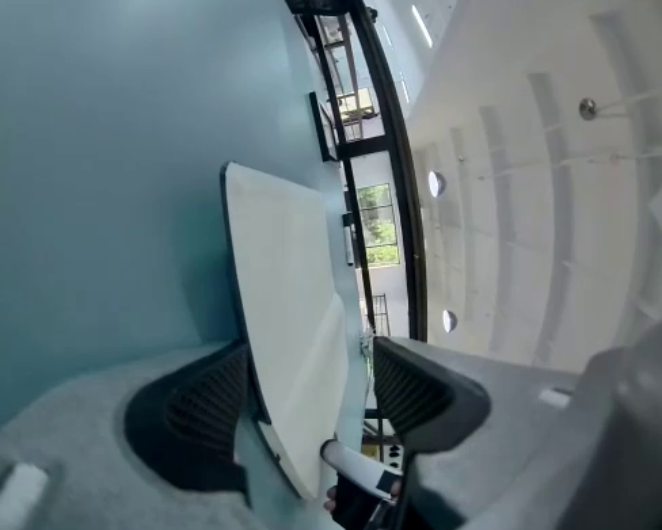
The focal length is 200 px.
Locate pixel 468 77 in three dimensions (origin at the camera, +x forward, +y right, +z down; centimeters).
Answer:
(202.4, 216.6, -271.9)

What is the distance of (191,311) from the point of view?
0.07m

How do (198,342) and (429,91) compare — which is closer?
(198,342)

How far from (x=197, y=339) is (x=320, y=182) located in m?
0.33

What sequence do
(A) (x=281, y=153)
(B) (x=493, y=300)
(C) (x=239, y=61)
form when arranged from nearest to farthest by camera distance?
(C) (x=239, y=61) < (A) (x=281, y=153) < (B) (x=493, y=300)

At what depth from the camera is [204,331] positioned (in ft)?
0.28

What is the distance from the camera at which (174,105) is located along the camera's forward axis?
6.1 centimetres

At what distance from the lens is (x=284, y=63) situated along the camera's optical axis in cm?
20.5

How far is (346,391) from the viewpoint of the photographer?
0.38 metres

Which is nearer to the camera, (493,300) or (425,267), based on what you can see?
(425,267)

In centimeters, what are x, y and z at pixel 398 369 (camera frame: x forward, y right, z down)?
(7.4, 2.6, 4.0)

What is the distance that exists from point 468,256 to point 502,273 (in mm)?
1172

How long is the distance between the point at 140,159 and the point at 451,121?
210.35 inches

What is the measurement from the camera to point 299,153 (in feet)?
0.78

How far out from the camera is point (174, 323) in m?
0.07

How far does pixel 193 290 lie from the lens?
7.7cm

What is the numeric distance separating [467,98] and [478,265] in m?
3.60

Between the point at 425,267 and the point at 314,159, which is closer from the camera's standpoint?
the point at 314,159

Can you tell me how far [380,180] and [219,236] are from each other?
21.567 feet

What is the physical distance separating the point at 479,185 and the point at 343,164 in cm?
449.9

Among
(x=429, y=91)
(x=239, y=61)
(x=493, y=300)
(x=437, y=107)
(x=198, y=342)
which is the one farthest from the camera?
(x=493, y=300)

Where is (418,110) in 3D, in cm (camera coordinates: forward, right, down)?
(335.6, 187.0, -310.7)

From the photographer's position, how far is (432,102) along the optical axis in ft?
9.72
